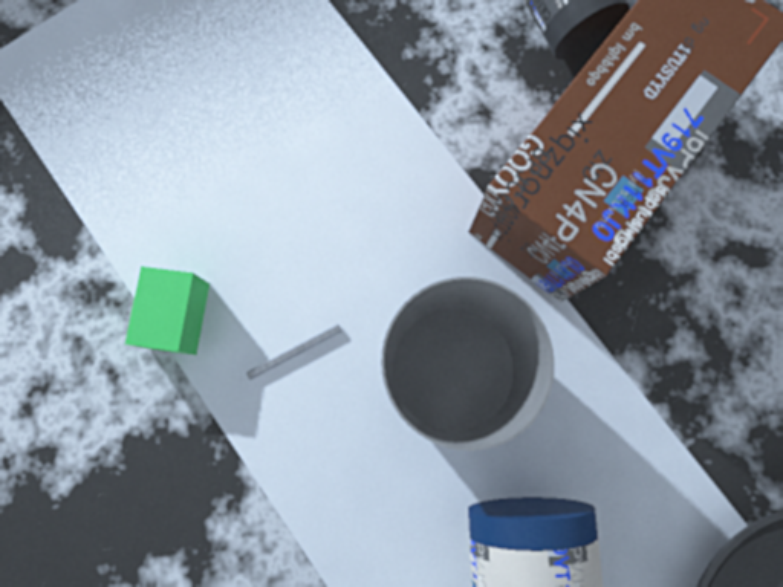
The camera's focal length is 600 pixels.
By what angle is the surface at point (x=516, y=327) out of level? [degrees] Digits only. 86
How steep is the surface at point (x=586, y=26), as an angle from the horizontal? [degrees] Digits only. 89
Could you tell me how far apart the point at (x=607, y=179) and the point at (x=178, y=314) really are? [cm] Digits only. 25.3
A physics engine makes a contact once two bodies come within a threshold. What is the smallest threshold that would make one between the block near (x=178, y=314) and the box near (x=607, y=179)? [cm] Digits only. 17.2
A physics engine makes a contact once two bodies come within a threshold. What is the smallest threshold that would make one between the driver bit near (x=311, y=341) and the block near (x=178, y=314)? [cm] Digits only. 3.5
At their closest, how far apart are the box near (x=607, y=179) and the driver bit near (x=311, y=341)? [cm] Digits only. 10.4
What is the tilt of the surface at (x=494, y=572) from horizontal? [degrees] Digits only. 48
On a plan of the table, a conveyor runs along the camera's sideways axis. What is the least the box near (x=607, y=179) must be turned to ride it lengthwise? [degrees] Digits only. 51
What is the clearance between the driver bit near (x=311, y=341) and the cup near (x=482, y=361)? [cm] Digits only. 3.5
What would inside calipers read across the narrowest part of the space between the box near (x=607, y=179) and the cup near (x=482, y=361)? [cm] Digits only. 3.4
